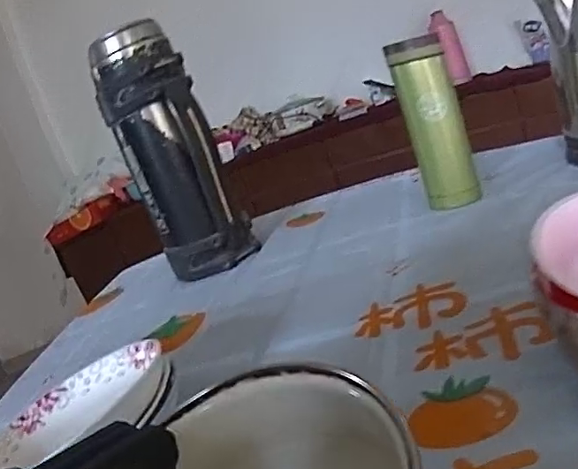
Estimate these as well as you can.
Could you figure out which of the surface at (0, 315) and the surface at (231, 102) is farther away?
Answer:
The surface at (0, 315)
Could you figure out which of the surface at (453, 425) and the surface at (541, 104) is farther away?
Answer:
The surface at (541, 104)
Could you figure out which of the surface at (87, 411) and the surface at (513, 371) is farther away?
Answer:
The surface at (87, 411)
